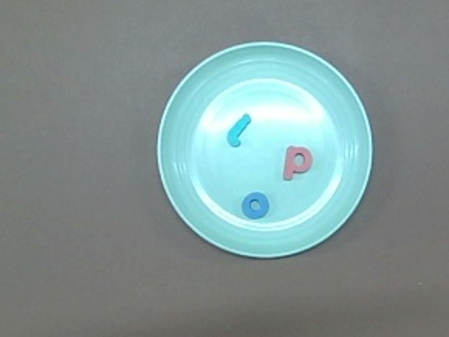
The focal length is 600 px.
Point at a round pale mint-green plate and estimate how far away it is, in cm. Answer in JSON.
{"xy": [263, 130], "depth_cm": 56.9}
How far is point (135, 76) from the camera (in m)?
0.566
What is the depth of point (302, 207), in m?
0.575
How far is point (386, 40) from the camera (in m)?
0.570
